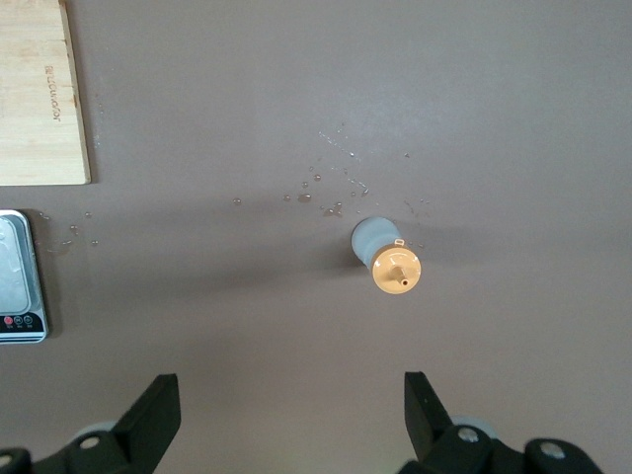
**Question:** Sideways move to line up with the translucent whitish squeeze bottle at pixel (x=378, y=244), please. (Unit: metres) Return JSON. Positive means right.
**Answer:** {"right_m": 0.087}

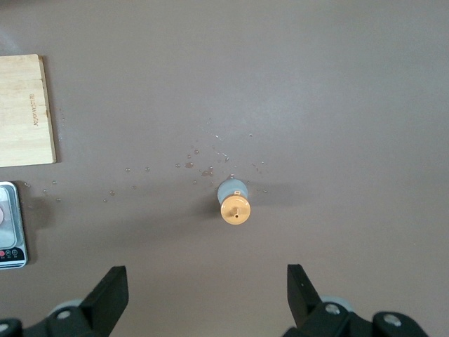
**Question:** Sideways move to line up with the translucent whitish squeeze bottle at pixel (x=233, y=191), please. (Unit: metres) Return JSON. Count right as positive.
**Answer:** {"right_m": 0.028}

